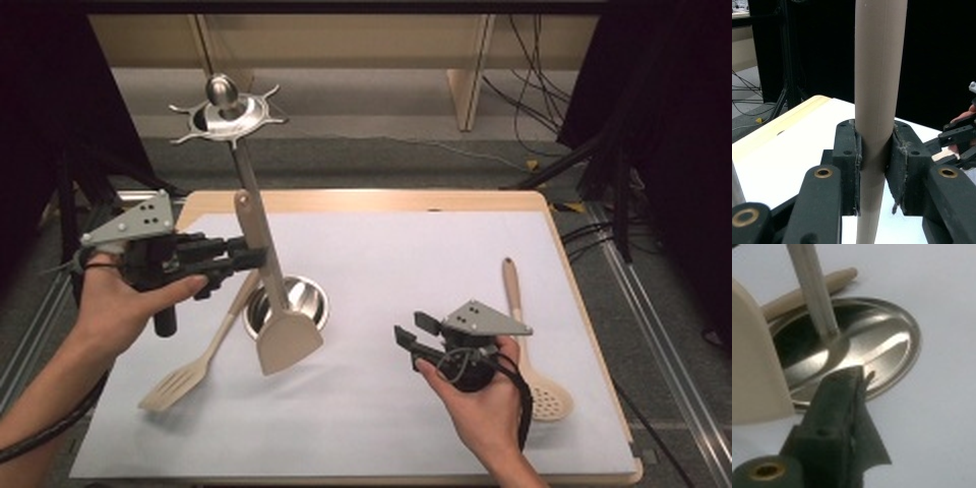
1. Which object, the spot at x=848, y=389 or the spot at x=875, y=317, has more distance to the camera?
the spot at x=875, y=317
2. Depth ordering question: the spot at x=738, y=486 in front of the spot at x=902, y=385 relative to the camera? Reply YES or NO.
YES
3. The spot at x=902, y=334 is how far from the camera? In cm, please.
34.2cm
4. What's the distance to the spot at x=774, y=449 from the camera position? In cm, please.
28.2cm
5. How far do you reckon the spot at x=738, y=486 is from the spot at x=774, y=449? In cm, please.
22.1cm
